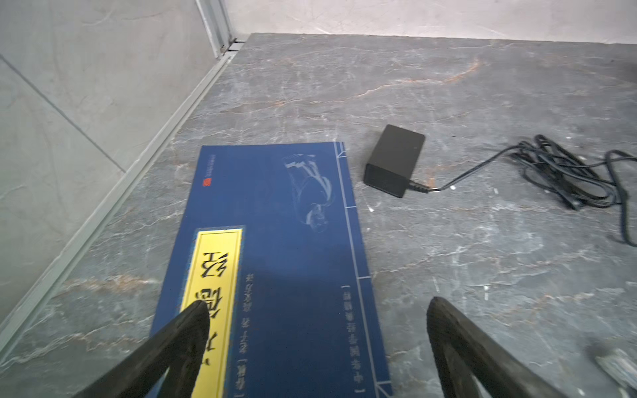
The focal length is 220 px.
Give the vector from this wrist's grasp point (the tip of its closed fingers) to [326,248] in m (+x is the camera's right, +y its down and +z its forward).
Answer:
(0.007, -0.013, 0.058)

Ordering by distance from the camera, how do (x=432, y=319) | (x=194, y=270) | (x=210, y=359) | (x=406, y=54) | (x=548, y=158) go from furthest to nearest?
(x=406, y=54)
(x=548, y=158)
(x=194, y=270)
(x=210, y=359)
(x=432, y=319)

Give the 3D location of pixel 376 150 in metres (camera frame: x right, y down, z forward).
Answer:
(0.047, -0.029, 0.179)

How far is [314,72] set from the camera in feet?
0.984

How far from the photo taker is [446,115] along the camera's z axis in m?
0.238

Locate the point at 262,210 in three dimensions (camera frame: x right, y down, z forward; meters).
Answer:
(-0.041, 0.015, 0.167)

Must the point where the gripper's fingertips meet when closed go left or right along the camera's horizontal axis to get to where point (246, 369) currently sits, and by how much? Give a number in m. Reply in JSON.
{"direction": "left", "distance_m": 0.036}

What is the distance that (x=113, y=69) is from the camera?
0.842 feet

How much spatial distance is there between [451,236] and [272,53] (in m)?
0.328

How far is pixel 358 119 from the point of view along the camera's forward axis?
24.2 cm

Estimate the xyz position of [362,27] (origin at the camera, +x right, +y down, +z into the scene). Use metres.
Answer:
(0.076, -0.251, 0.372)

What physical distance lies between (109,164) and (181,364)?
0.908 ft

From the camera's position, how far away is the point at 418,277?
0.488ft

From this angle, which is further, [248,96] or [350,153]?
[248,96]

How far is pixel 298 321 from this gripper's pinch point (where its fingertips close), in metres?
0.041

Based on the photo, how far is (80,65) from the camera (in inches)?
8.94

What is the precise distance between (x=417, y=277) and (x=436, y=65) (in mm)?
269

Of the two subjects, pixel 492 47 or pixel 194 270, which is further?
pixel 492 47

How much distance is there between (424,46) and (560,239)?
0.282 m

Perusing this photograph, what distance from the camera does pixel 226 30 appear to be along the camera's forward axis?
0.401 meters

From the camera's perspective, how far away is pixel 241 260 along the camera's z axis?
0.147 m

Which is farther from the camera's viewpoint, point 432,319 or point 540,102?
point 540,102

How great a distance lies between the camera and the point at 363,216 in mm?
176

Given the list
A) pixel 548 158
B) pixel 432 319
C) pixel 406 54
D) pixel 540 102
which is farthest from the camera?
pixel 406 54

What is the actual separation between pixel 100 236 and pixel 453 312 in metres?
0.240

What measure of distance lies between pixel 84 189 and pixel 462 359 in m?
0.345

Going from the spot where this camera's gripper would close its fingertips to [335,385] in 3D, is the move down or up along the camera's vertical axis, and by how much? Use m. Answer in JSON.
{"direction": "down", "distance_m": 0.042}
